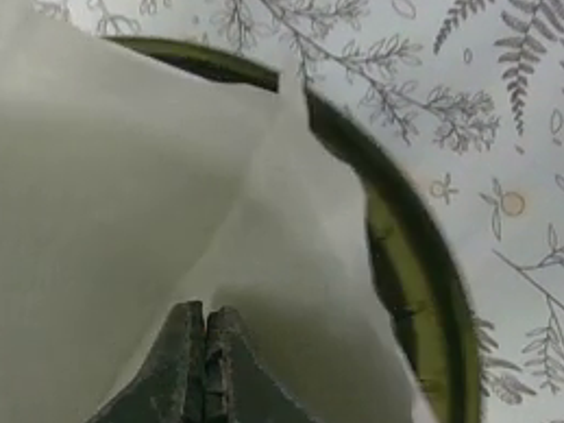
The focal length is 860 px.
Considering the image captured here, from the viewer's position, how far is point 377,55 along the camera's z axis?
324 millimetres

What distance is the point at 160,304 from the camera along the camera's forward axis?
0.161 meters

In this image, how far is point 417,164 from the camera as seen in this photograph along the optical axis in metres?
0.326

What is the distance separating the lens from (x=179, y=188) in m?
0.154

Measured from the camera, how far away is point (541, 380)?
0.328 metres

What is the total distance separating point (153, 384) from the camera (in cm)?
10.5

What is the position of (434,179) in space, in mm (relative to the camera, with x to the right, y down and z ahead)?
(56, -12, 326)

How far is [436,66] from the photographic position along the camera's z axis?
1.058 ft

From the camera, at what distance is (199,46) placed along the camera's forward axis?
31.9cm

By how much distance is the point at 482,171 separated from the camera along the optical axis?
1.063 ft

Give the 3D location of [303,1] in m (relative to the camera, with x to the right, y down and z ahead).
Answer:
(0.008, -0.079, 0.325)

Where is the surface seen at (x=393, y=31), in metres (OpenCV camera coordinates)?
(0.041, -0.067, 0.323)
